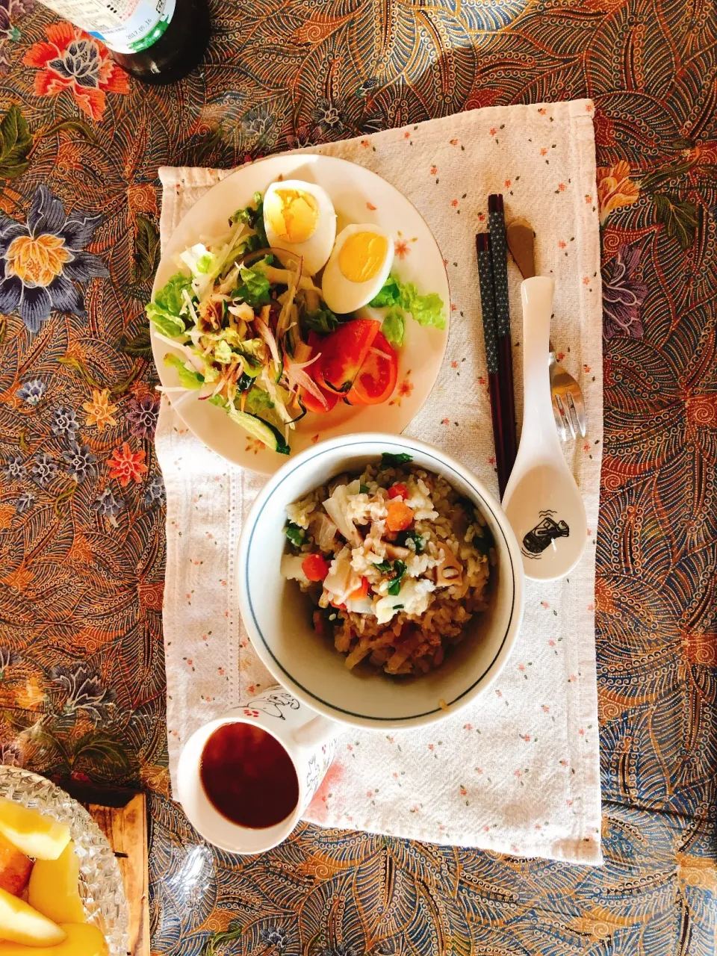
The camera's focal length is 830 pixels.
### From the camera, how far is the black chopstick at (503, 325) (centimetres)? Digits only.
51.3

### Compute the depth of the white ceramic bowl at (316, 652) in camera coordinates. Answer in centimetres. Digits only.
45.2

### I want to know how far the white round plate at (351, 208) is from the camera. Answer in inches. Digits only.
19.8

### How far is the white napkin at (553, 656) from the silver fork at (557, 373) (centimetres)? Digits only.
17.7

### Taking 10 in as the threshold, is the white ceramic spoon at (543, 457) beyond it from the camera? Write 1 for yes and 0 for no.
1

